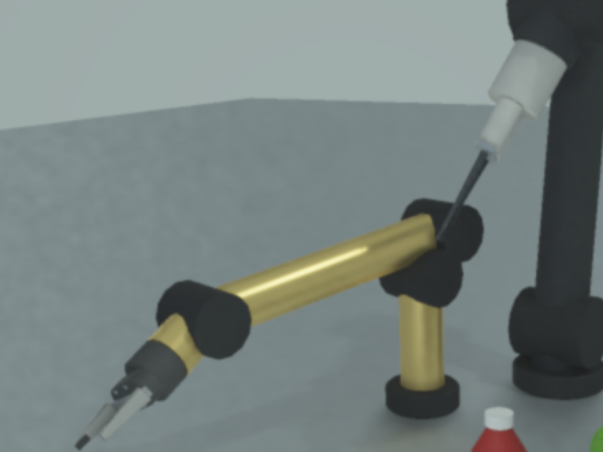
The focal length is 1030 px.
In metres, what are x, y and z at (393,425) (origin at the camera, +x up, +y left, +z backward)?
(-0.278, -0.128, -1.429)

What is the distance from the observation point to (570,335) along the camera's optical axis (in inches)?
57.82

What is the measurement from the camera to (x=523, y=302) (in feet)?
5.02

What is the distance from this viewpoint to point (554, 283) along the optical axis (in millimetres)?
1497

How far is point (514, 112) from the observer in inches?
47.62

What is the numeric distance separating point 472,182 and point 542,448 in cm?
36.4

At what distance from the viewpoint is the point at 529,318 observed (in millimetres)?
1512

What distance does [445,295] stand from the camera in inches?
56.15

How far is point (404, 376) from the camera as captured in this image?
147.0 centimetres

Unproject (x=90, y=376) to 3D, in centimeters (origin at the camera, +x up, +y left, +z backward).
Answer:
(-24.3, 34.0, -168.4)

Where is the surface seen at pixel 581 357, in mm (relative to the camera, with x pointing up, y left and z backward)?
(-190, -406, -1472)

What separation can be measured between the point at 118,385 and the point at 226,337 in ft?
0.45

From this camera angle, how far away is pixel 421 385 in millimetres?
1455

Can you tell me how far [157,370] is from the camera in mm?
1191
